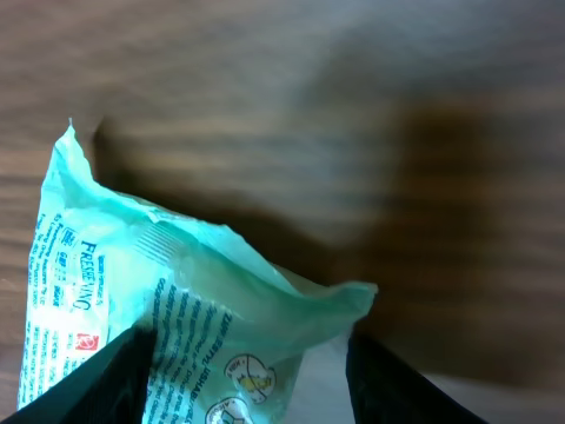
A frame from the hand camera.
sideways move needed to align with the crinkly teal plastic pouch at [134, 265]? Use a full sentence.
Relative to the jaws, the side-to-side position of the crinkly teal plastic pouch at [134, 265] is 1.1 in to the left.

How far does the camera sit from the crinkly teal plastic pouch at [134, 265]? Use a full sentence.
Seen from the camera, the crinkly teal plastic pouch at [134, 265] lies at a depth of 3.6 in.

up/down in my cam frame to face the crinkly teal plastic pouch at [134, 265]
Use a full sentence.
In image space, the end effector points at the crinkly teal plastic pouch at [134, 265] after moving up.

